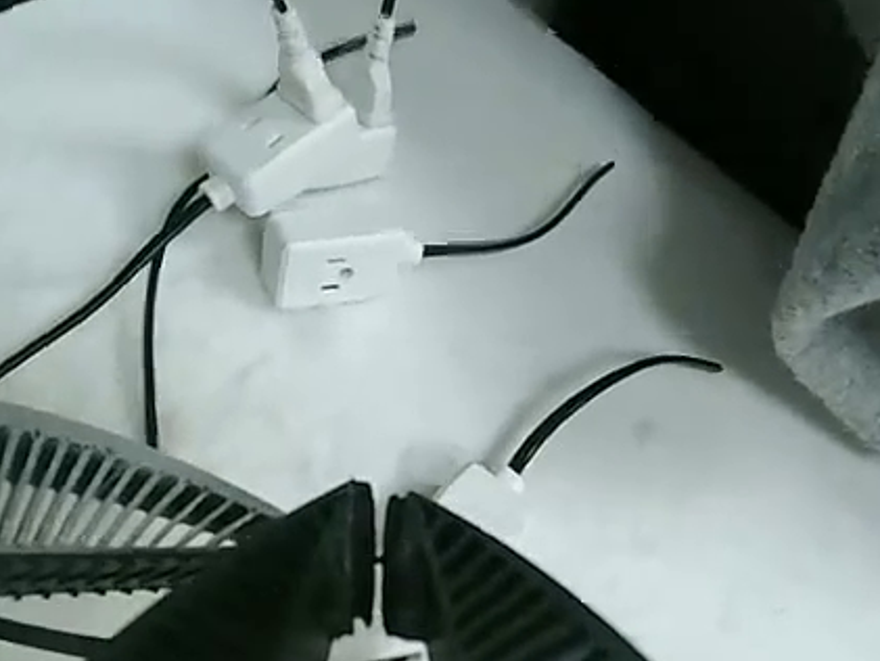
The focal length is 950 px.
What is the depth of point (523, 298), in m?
0.35
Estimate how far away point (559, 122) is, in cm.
40.8
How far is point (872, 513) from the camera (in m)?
0.34
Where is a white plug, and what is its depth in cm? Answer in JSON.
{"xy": [327, 254], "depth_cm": 31.6}
